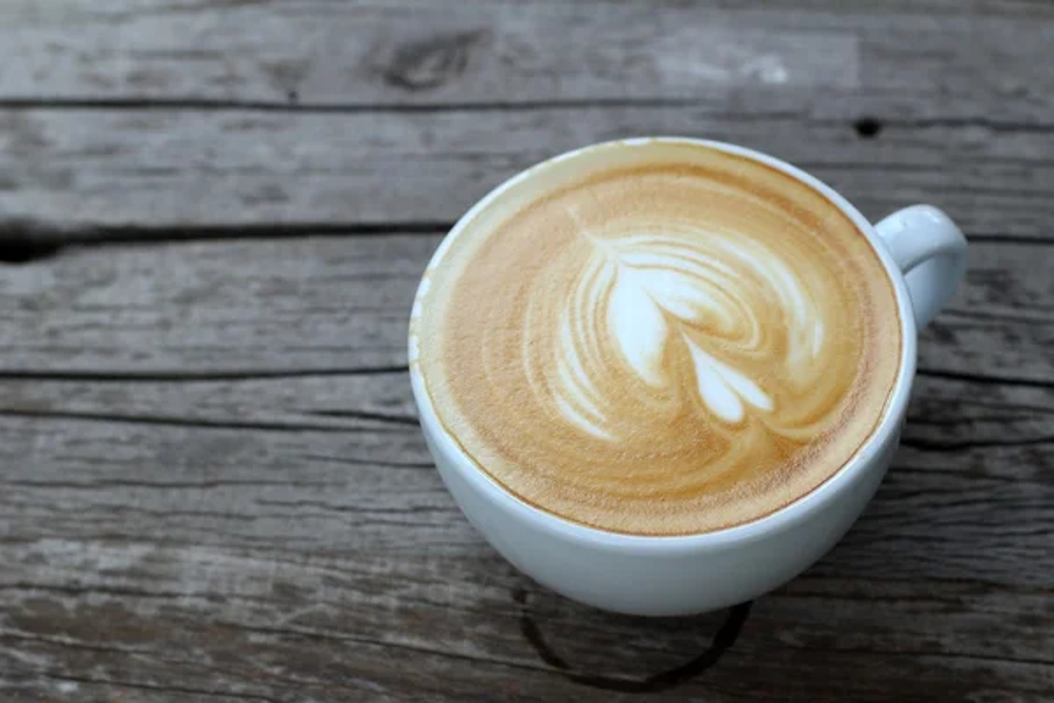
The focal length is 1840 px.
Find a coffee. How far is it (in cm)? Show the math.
Pixel: (657, 338)
Edges: (411, 334), (900, 341)
Apparent span = sqrt((900 - 411)^2 + (341 - 334)^2) = 489 px
True span: about 10.6 cm
Distance from the camera = focal length * true span / apparent span = 1840 * 10.6 / 489 = 39.9 cm
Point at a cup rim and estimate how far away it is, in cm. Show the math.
Pixel: (724, 533)
Edges: (425, 427), (914, 350)
Apparent span = sqrt((914 - 425)^2 + (427 - 350)^2) = 495 px
True span: about 9.9 cm
Distance from the camera = focal length * true span / apparent span = 1840 * 9.9 / 495 = 36.8 cm
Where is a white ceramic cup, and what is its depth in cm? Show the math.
Pixel: (726, 549)
Edges: (531, 575), (963, 269)
Apparent span = sqrt((963 - 531)^2 + (575 - 269)^2) = 529 px
True span: about 10.8 cm
Distance from the camera = focal length * true span / apparent span = 1840 * 10.8 / 529 = 37.6 cm
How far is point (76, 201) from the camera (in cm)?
52.7
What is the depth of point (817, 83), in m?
0.541
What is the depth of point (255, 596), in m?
0.432
